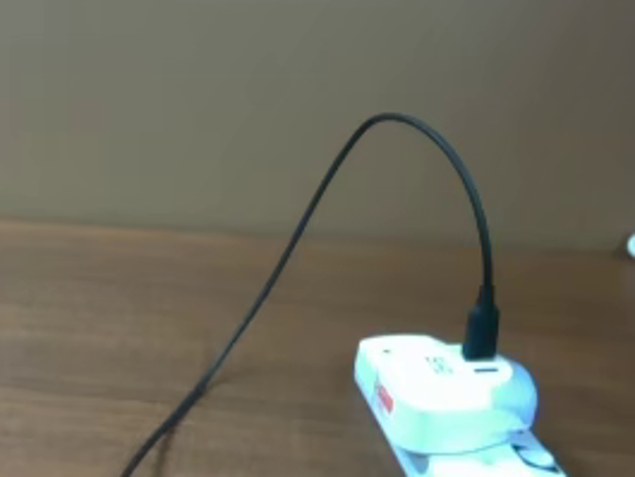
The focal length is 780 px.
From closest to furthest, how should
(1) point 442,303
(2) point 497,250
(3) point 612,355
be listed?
(3) point 612,355, (1) point 442,303, (2) point 497,250

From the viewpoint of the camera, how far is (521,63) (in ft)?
1.993

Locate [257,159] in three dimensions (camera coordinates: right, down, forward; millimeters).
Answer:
(-49, -62, 619)

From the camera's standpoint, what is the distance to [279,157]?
620mm

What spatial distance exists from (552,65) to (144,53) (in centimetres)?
29.9

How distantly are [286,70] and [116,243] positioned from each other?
18.5 cm

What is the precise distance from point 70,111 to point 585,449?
0.419 m

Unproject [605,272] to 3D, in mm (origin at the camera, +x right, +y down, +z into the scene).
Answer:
(213, 26, 641)

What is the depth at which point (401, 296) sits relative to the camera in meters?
0.566

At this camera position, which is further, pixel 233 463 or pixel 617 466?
pixel 617 466

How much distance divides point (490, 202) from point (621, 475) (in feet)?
0.911

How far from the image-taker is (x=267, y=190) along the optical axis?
0.631m

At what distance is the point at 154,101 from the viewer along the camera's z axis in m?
0.592

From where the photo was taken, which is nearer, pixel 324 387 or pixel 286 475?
pixel 286 475

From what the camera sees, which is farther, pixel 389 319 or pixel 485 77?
pixel 485 77

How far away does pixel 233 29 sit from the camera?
575 mm

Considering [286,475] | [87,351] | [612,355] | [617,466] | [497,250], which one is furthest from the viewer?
[497,250]

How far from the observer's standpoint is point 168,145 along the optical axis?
1.990 feet

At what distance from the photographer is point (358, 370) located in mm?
443

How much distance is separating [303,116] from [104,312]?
22.1cm

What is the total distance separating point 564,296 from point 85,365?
0.345 metres

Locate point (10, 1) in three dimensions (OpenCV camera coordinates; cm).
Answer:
(-22.7, -17.7, 54.9)

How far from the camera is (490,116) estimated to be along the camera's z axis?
0.622 m
